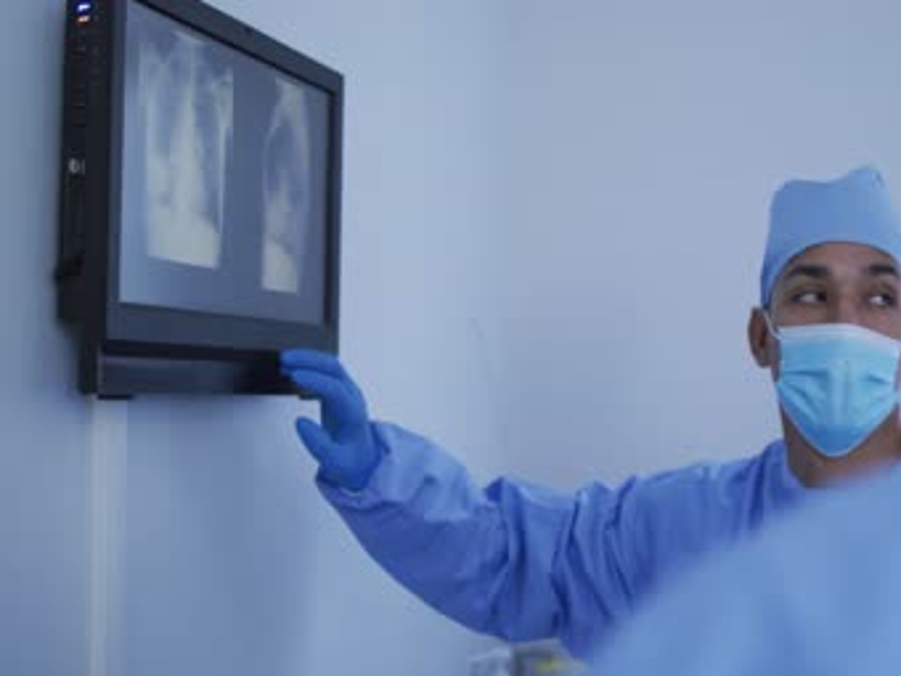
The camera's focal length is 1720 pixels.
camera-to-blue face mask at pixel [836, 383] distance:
1.75 m
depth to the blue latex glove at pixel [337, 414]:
1.57 m
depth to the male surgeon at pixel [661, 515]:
1.83 m
